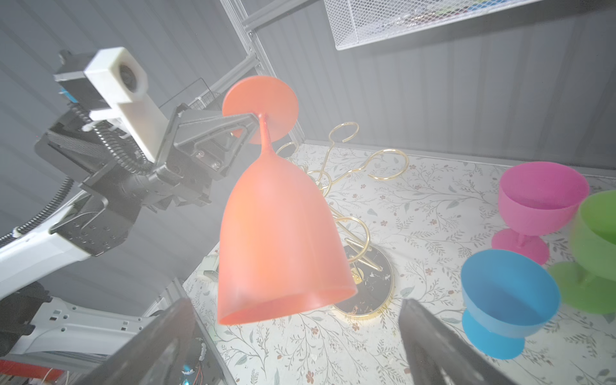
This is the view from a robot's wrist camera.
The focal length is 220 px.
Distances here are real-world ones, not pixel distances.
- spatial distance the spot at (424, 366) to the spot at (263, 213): 8.9 centimeters.
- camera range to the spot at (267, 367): 45.8 centimeters.
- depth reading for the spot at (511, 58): 40.7 centimeters.
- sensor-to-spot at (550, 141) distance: 46.0 centimeters.
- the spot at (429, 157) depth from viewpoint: 61.9 centimeters.
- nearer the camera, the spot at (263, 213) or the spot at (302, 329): The spot at (263, 213).
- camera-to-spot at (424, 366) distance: 8.0 centimeters.
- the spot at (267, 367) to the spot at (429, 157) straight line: 64.5 centimeters.
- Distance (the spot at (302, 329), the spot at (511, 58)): 65.7 centimeters.
